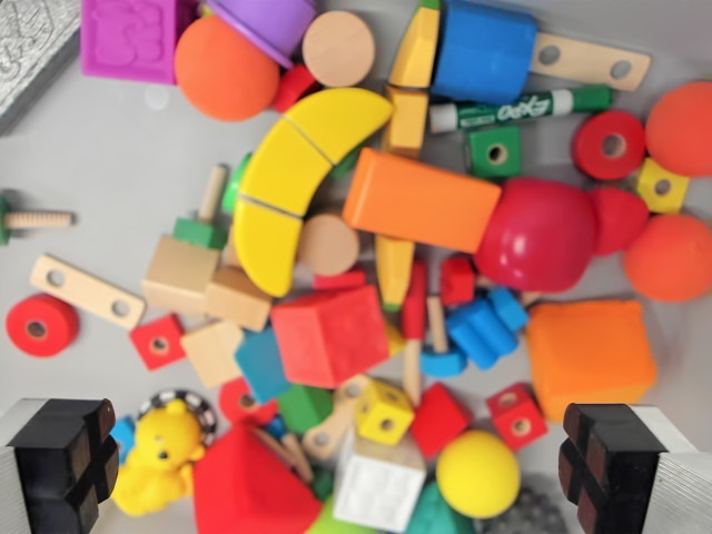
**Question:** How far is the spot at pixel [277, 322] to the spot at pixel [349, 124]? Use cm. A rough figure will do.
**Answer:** 14 centimetres

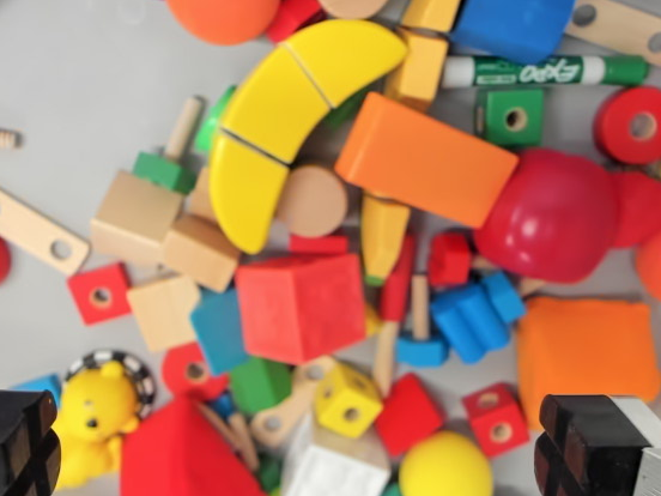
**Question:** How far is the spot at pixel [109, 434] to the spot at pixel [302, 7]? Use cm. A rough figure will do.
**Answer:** 29 centimetres

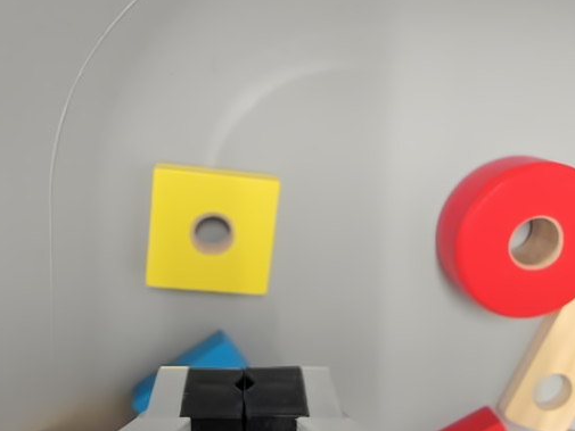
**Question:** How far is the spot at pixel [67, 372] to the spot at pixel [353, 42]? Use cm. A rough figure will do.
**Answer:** 13 centimetres

